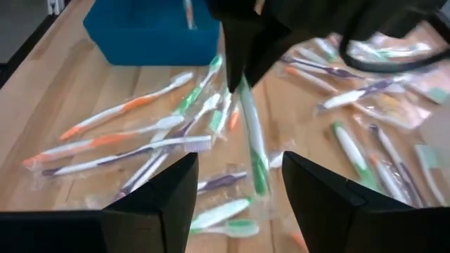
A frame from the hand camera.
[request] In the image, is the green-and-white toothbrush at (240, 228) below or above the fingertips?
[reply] below
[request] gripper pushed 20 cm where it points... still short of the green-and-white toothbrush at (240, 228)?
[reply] no
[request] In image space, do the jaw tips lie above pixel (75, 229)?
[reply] yes
